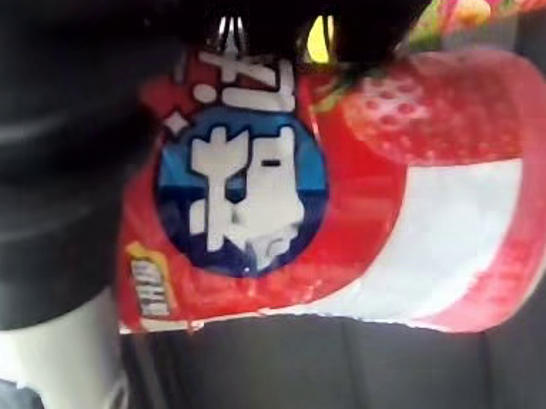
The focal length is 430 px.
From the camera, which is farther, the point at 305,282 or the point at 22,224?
the point at 305,282

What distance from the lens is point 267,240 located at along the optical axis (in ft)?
0.275

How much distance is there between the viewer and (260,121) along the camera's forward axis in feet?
0.280

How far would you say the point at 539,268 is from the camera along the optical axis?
96mm

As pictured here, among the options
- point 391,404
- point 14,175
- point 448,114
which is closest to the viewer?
point 14,175

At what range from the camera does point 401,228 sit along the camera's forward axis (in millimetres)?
91

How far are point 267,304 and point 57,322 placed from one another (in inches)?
1.76

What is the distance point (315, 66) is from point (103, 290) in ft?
0.211

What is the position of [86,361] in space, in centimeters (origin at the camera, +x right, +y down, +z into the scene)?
(-3.2, 2.7, 6.9)

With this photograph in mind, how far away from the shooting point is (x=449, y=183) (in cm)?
9.2

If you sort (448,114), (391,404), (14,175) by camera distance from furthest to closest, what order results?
(391,404) → (448,114) → (14,175)

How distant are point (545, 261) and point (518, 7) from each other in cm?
35.0

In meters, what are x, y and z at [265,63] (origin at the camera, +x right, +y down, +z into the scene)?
(-0.002, -0.029, 0.091)

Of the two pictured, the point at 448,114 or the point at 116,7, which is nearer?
the point at 116,7

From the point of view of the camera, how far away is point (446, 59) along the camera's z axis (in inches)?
4.01

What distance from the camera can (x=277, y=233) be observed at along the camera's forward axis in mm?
84

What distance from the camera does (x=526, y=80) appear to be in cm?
10.0

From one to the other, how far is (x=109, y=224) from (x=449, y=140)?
6.8cm

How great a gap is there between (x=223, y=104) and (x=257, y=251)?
2.9cm

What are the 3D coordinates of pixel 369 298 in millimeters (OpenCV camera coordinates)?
(20, 20, 98)

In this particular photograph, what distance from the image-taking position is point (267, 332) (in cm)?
60.0

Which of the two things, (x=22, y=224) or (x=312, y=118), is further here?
(x=312, y=118)

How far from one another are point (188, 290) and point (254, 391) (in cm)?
57.7
